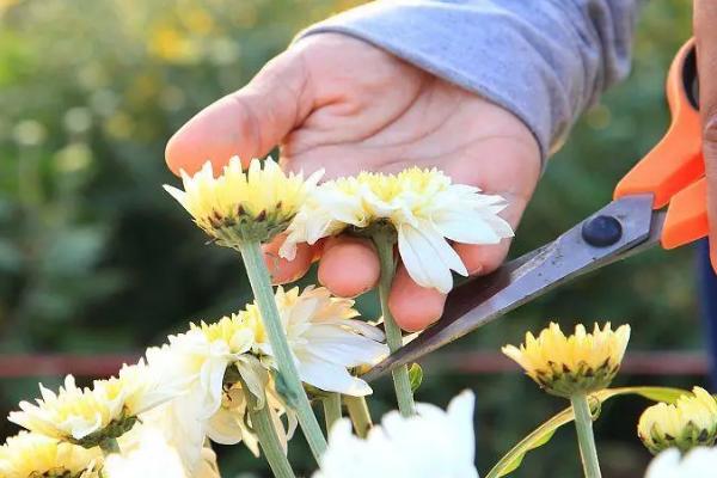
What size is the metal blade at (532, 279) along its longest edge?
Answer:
About 9.7 cm.
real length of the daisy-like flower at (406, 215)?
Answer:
About 5.4 cm.
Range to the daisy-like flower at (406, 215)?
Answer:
About 48.7 cm.
